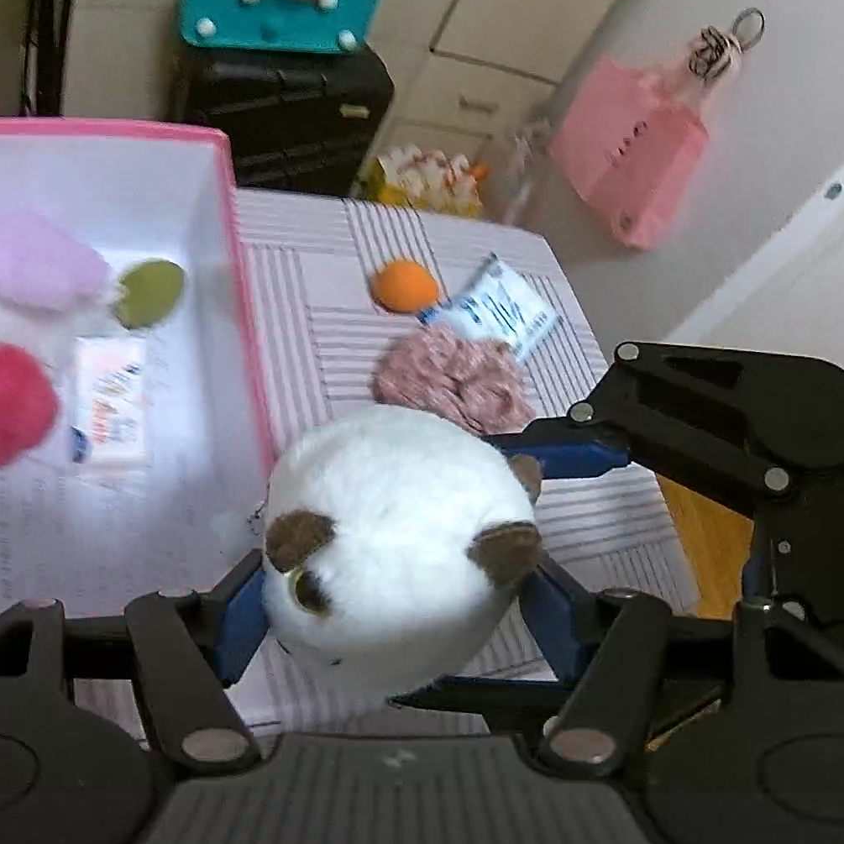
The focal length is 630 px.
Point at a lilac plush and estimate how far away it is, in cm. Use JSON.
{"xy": [10, 259], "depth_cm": 26.9}
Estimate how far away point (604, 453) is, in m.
0.172
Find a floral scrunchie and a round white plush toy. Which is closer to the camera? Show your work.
Floral scrunchie: at (451, 382), depth ≈ 41.1 cm
Round white plush toy: at (396, 546), depth ≈ 12.2 cm
Comparison: 12.2 < 41.1
Answer: round white plush toy
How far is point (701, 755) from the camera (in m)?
0.051
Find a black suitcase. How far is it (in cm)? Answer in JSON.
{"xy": [296, 109], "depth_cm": 87.7}
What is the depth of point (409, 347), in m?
0.415
